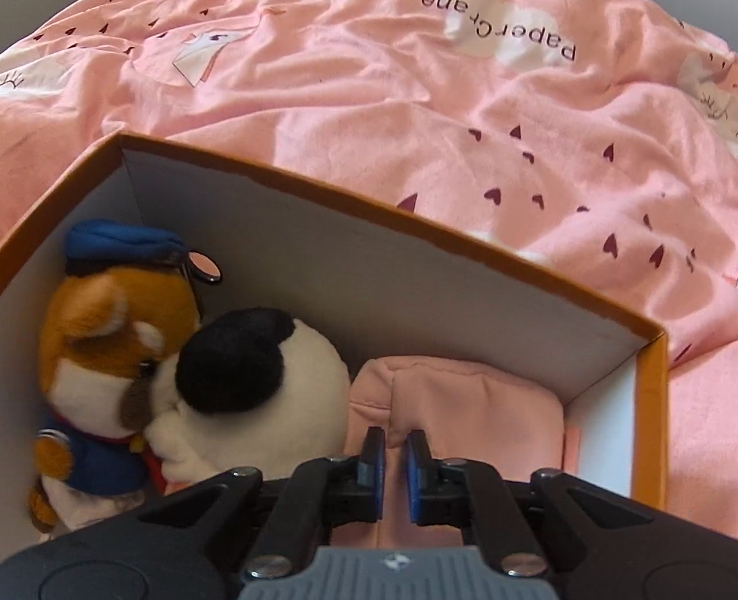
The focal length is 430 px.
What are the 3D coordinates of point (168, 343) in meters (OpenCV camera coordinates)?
(-0.067, 0.013, 0.132)

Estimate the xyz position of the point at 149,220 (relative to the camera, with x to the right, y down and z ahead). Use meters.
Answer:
(-0.089, -0.034, 0.158)

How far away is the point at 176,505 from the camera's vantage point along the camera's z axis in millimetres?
71

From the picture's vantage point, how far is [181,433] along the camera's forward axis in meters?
0.13

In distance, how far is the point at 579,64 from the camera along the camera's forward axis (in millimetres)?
350

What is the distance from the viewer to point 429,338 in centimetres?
15.2

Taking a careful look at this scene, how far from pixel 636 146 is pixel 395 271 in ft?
0.96

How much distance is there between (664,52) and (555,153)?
0.29 meters

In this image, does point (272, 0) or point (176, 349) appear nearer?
point (176, 349)

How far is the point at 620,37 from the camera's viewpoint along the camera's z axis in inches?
14.37

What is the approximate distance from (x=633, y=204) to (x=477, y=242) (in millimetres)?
201

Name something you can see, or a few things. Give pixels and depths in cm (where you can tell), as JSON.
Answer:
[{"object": "blue cap", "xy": [122, 244], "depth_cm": 12.7}, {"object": "orange cardboard box", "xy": [463, 233]}]

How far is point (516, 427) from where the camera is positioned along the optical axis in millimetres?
142

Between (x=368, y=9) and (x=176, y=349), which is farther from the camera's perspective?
(x=368, y=9)

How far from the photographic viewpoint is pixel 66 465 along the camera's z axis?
4.62 inches

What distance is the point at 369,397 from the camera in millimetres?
147

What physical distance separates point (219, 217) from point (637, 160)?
31.8 cm

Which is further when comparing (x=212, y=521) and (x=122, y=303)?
(x=122, y=303)
